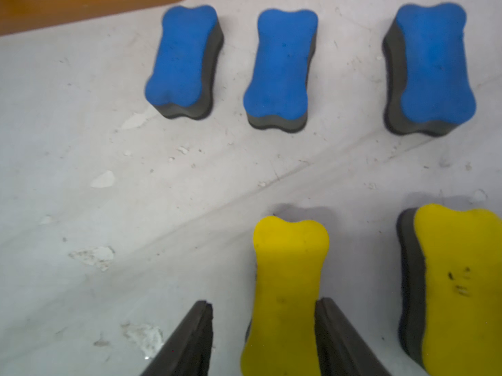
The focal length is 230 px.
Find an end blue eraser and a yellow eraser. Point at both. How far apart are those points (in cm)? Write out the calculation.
End blue eraser: pixel (430, 92), depth ~ 12.0 cm
Yellow eraser: pixel (291, 246), depth ~ 11.3 cm
Difference in the image plane ~ 10.4 cm
Depth difference = 12.0 - 11.3 = 0.7 cm
Distance = sqrt(difference in the image plane**2 + depth difference**2) = sqrt(10.4**2 + 0.7**2) = 10.4 cm
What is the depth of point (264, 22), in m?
0.143
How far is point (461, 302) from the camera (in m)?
0.099
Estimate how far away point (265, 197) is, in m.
0.140
